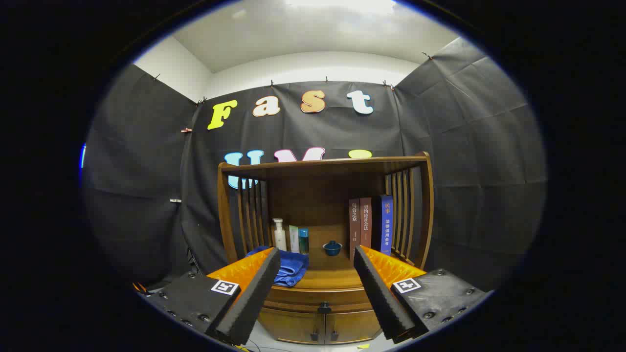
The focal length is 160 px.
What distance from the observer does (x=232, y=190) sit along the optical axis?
101.8 cm

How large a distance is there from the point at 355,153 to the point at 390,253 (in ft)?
2.59

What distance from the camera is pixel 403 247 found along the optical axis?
0.45 m

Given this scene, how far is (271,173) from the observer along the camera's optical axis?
46.7cm

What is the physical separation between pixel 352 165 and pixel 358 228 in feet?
0.86

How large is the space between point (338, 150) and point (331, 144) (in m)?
0.07

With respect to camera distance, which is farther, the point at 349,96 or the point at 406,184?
the point at 349,96

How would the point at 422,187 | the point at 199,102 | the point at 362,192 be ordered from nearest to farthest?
the point at 422,187 < the point at 362,192 < the point at 199,102

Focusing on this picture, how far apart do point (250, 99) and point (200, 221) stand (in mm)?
1297

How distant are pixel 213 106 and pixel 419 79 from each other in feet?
6.31

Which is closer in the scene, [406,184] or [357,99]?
[406,184]

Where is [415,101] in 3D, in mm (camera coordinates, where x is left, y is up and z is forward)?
(-810, 754, 951)

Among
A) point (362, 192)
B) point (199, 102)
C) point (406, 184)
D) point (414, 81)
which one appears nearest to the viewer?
point (406, 184)

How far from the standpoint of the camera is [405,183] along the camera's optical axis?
47.4 centimetres

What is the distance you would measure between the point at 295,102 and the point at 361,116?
556mm

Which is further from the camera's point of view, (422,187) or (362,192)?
(362,192)

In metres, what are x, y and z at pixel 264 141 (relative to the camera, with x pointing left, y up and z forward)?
(0.389, 0.356, 1.116)

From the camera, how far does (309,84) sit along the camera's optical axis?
1222mm

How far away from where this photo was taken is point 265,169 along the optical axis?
403mm

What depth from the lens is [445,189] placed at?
715 millimetres

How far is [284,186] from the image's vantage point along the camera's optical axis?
0.72 meters

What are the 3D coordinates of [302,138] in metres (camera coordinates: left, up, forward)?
(0.100, 0.366, 1.103)

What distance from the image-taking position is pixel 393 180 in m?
0.57
